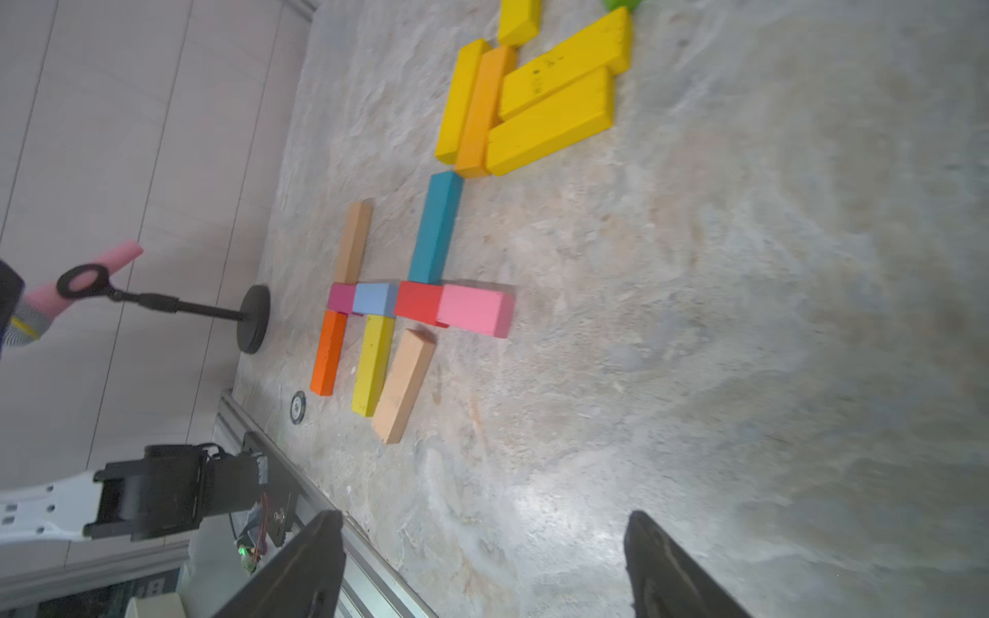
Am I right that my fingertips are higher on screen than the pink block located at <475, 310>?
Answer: nope
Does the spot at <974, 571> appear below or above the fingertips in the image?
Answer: below
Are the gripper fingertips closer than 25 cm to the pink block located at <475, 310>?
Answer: yep
